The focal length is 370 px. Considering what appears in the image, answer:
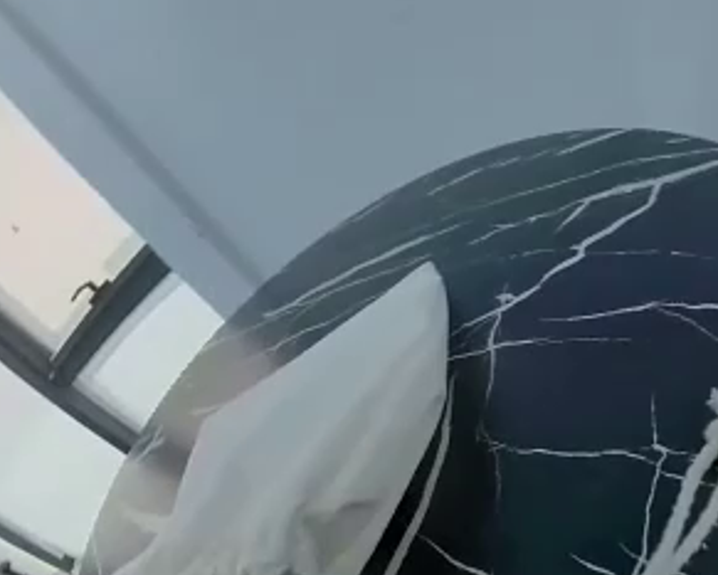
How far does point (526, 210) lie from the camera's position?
316 millimetres

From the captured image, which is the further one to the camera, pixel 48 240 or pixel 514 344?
pixel 48 240

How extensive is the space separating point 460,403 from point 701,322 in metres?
0.12

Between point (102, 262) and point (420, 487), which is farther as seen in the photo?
point (102, 262)

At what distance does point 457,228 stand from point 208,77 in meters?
0.58

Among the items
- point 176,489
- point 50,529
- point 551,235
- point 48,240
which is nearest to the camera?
point 551,235

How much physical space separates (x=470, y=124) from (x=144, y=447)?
78.9 cm

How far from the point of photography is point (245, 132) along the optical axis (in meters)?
0.72

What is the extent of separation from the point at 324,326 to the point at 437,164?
51.4cm

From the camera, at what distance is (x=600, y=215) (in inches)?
9.76

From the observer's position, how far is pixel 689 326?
0.14 meters

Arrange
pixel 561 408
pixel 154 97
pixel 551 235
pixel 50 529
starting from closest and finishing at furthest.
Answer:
pixel 561 408
pixel 551 235
pixel 154 97
pixel 50 529

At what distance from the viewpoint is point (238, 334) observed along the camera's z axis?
547 millimetres

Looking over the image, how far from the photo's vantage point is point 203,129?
70.9cm

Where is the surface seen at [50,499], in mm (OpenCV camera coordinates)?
(-1723, 1010, 1474)

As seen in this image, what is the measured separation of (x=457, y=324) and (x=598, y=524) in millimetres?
157

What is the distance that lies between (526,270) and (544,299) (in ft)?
0.13

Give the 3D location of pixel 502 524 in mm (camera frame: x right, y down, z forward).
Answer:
(57, 89, 118)

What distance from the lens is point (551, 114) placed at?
71.3cm

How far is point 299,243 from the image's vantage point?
0.81 metres

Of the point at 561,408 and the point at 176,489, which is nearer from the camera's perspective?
the point at 561,408

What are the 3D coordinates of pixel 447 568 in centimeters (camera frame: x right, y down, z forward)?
(3.5, 10.7, 11.4)

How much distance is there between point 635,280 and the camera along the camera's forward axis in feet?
0.59
